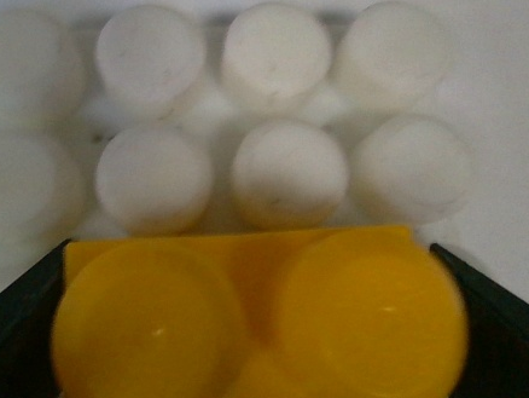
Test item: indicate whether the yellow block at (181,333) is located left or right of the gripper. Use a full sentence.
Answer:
Compared with the jaws, the yellow block at (181,333) is off to the left.
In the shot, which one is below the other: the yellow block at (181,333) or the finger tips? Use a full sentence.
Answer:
In the shot, the yellow block at (181,333) is below the finger tips.
